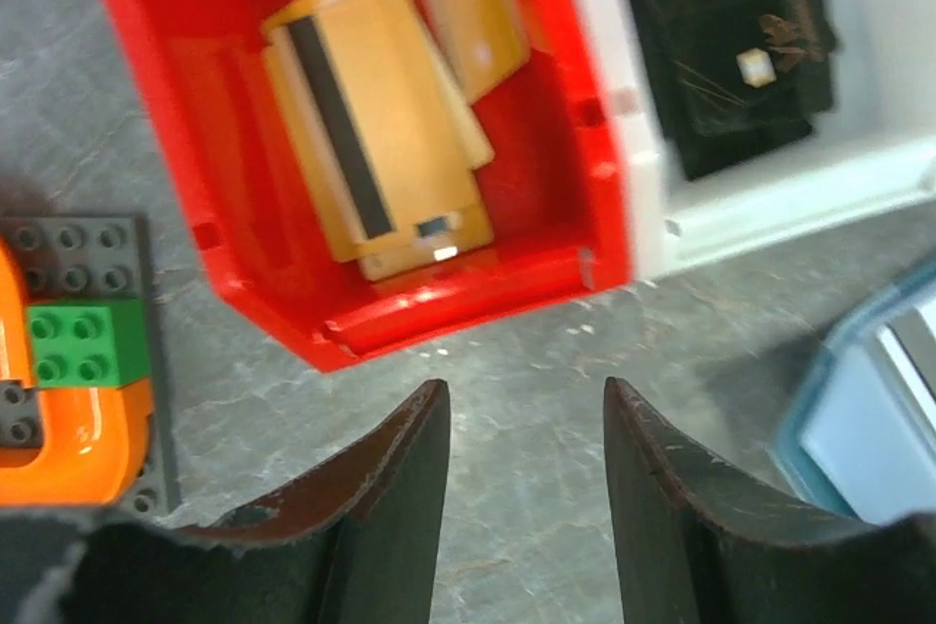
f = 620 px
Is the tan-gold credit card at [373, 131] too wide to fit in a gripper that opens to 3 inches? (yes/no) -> No.
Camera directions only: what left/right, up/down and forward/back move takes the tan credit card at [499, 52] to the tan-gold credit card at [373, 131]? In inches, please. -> Left by 1.9 inches, then down by 1.0 inches, then forward by 0.4 inches.
